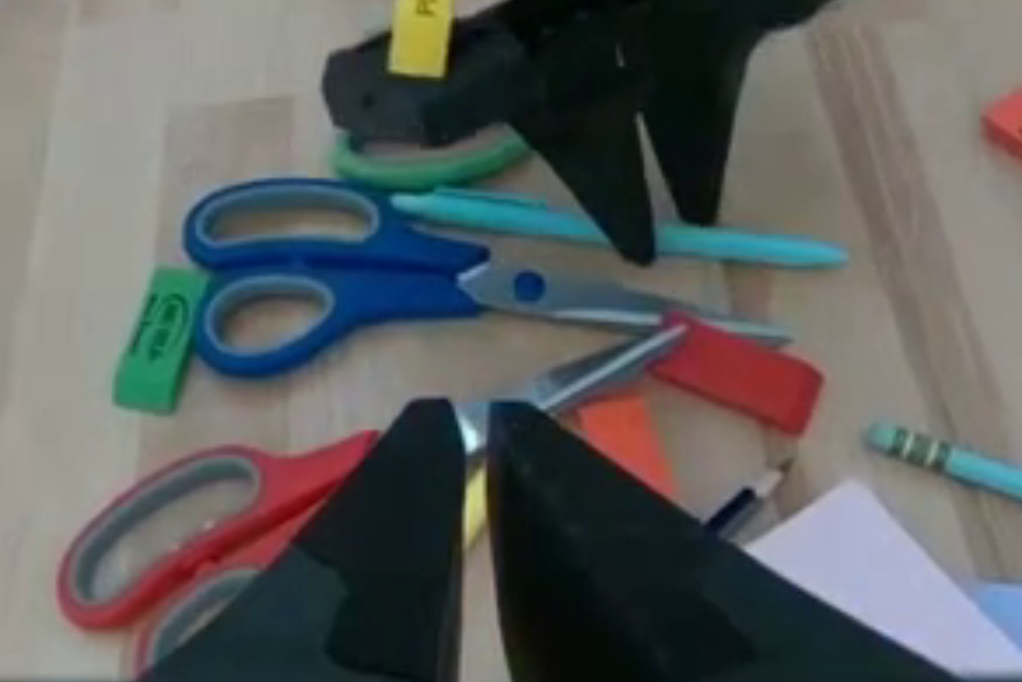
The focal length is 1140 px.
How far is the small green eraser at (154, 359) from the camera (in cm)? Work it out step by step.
True size ≈ 5.0 cm
Opposite edges: (139, 411), (182, 267)
Size in pixels = √((182 - 139)² + (411 - 267)²) = 150 px
Depth = focal length · true size / size in pixels = 1140 · 5.0 / 150 = 38.0 cm
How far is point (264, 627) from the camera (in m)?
0.064
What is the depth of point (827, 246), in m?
0.359
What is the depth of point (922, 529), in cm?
30.7
